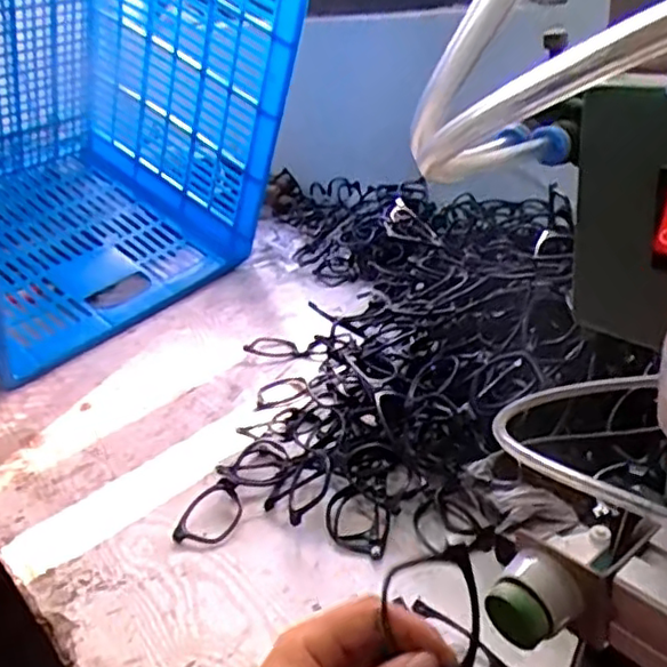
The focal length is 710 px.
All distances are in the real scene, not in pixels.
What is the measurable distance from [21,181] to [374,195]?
0.535m

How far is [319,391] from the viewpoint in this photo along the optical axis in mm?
818

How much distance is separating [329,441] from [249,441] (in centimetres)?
9.2

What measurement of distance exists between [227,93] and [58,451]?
50.5 centimetres

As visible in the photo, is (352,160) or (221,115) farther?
(352,160)

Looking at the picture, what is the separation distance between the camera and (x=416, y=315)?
0.722 meters

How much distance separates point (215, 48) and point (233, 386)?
426 millimetres

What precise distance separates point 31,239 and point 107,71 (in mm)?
304

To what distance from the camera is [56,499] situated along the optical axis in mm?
709

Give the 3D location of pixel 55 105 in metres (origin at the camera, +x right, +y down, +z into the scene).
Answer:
(-0.368, -0.301, 0.940)

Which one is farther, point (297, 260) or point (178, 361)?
point (297, 260)

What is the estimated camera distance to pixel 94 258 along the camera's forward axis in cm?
107.0

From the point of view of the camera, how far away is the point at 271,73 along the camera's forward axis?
0.884 m

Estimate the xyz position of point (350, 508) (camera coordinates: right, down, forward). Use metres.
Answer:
(0.015, 0.161, 0.655)

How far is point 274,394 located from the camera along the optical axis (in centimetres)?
83.8

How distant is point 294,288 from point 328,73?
0.341 metres

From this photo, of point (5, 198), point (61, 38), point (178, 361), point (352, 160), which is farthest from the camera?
point (352, 160)

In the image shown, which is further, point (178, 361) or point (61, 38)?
point (178, 361)

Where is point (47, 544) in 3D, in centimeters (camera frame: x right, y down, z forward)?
(-26.4, 19.5, 65.7)

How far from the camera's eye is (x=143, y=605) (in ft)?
1.905

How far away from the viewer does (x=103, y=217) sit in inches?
43.63

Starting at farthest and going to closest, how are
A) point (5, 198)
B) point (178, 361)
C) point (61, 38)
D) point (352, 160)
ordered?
point (352, 160), point (5, 198), point (178, 361), point (61, 38)

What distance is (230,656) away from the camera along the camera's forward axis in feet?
1.734
